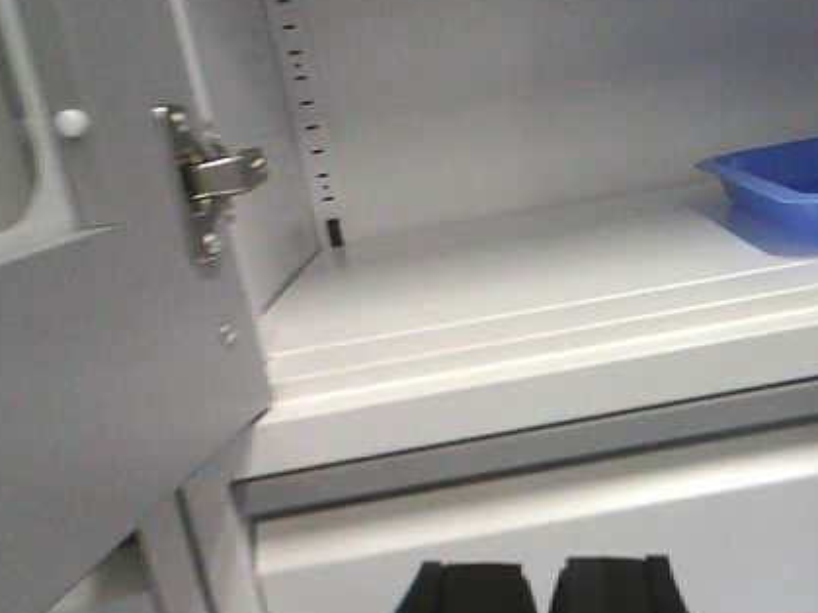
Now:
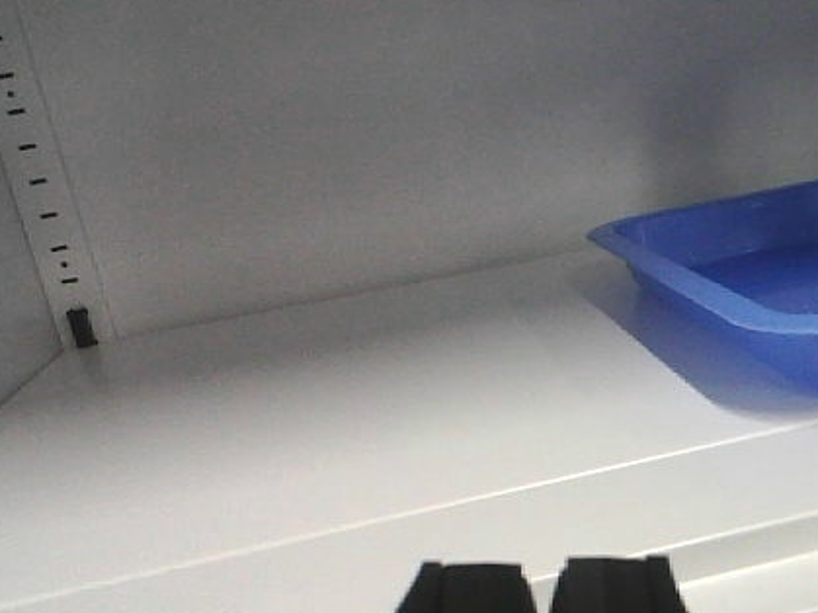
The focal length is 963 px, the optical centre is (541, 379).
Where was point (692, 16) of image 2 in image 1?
[783, 4]
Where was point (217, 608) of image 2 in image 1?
[485, 337]
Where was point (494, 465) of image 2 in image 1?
[631, 284]
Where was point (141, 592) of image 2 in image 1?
[441, 334]
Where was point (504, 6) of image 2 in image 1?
[641, 0]
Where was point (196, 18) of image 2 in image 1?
[423, 13]
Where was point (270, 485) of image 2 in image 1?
[497, 297]
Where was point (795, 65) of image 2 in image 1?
out of view
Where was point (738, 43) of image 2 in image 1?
out of view
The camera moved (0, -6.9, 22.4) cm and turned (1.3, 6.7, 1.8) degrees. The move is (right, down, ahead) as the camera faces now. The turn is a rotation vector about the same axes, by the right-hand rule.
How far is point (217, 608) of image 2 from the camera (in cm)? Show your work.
Same point in image 1: (485, 337)
Lens distortion: small
Corrected for the turn = (485, 337) rotated by (-1.3, -6.7, -1.8) degrees = (370, 362)
Disparity in y = 362 − 608 = -246 px
Pixels from centre = 362 − 379 = -17 px
Depth = (focal length × move down − pixels from centre × move ahead) ÷ disparity = (963 × (-6.9) − (-17) × 22.4) ÷ (-246) = (-6644.7 − (-380.8)) ÷ (-246) = -6263.9 ÷ (-246) = 25.5 cm
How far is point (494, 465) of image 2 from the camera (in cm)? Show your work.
Same point in image 1: (631, 284)
Lens distortion: small
Corrected for the turn = (631, 284) rotated by (-1.3, -6.7, -1.8) degrees = (515, 305)
Disparity in y = 305 − 465 = -160 px
Pixels from centre = 305 − 379 = -74 px
Depth = (focal length × move down − pixels from centre × move ahead) ÷ disparity = (963 × (-6.9) − (-74) × 22.4) ÷ (-160) = (-6644.7 − (-1657.6)) ÷ (-160) = -4987.1 ÷ (-160) = 31.2 cm
